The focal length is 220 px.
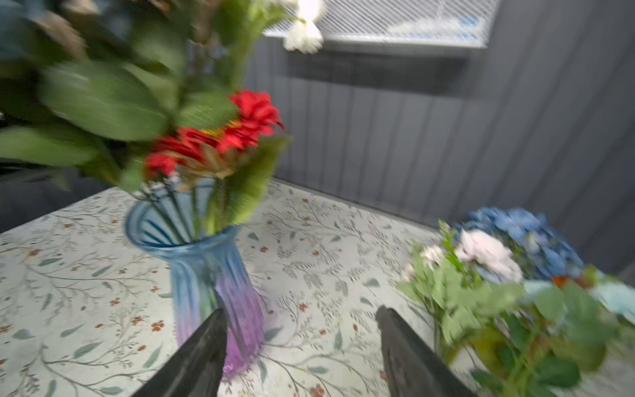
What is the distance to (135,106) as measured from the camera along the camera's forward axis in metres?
0.12

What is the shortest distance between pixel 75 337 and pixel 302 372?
0.32 meters

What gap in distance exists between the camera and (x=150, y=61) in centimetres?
14.3

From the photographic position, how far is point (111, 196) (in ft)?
1.93

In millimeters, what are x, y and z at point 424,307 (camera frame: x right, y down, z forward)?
(196, 176, 366)

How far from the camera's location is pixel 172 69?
15.0 cm

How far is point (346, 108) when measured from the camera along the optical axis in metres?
0.54

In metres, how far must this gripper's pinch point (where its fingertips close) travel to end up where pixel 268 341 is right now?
0.27

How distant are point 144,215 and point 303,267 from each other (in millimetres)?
290

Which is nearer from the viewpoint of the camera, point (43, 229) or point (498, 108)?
point (498, 108)

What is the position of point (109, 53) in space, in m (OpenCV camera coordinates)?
(-0.117, -0.078, 0.133)

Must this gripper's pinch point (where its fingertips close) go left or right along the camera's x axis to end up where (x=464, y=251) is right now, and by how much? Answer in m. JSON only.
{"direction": "right", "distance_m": 0.213}

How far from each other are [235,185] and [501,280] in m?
0.34

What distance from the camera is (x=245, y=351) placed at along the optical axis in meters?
0.27

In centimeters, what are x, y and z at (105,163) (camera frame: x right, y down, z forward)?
(-13.4, -1.8, 15.0)

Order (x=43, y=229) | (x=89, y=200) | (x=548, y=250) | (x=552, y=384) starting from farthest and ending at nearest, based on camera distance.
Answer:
(x=89, y=200) > (x=43, y=229) > (x=548, y=250) > (x=552, y=384)

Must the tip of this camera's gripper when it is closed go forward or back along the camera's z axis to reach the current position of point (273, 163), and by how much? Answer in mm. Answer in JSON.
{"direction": "forward", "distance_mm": 84}

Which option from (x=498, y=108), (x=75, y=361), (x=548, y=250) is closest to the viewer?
(x=75, y=361)

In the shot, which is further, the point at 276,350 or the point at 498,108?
the point at 498,108

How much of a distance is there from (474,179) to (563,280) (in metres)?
0.20

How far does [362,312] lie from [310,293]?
8.8cm

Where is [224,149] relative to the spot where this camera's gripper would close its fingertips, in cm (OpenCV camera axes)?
(-4.7, -7.5, 3.9)

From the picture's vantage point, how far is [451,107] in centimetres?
44.0

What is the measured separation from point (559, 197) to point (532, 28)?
0.29 meters

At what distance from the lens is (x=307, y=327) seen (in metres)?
0.33

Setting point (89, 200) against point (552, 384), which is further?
point (89, 200)

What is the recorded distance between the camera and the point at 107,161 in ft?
0.49
